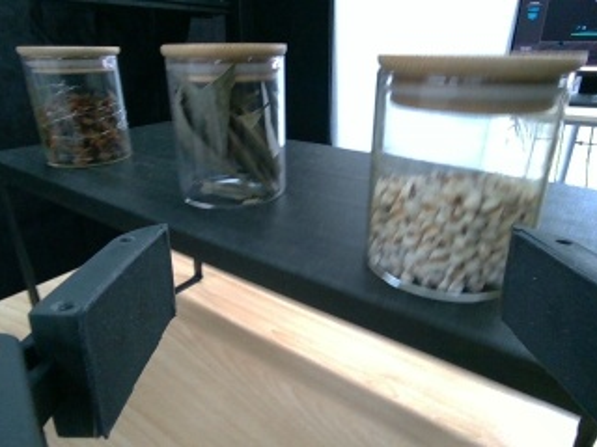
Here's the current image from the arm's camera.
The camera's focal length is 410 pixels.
| point (x=208, y=79) depth value | 20.3 cm |
| point (x=43, y=32) depth value | 110.9 cm |
| point (x=344, y=101) depth value | 188.7 cm |
| point (x=491, y=118) depth value | 12.0 cm |
| point (x=228, y=203) depth value | 22.8 cm |
| point (x=260, y=88) depth value | 21.1 cm |
| point (x=221, y=298) camera depth | 52.4 cm |
| straight-line distance point (x=208, y=79) to point (x=221, y=298) | 36.8 cm |
